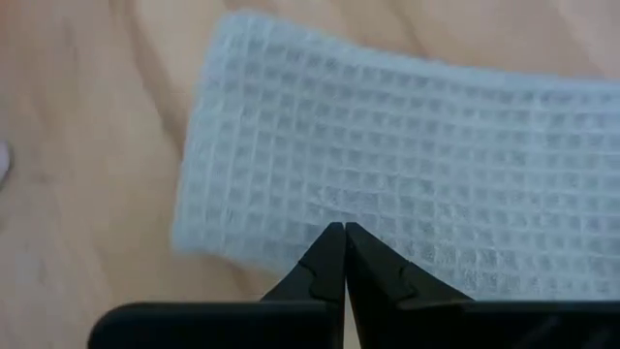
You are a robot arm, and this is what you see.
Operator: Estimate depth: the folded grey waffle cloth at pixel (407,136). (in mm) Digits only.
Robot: 128
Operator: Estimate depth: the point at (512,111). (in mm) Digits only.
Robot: 129
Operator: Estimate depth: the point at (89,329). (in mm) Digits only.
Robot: 125
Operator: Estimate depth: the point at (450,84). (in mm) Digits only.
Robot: 130
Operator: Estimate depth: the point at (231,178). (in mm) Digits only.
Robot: 118
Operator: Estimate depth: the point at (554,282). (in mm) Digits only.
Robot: 123
